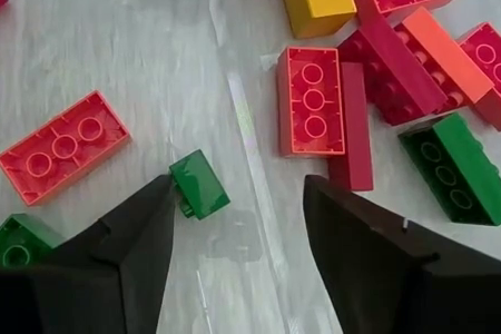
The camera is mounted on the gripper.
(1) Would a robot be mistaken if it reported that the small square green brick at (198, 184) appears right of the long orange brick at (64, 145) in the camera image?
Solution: no
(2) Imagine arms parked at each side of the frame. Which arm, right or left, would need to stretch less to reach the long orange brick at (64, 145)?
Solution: left
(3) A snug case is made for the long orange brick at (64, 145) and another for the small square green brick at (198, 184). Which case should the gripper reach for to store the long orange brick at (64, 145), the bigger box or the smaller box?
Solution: the bigger box
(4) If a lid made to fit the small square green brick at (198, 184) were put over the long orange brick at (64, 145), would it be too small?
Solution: yes
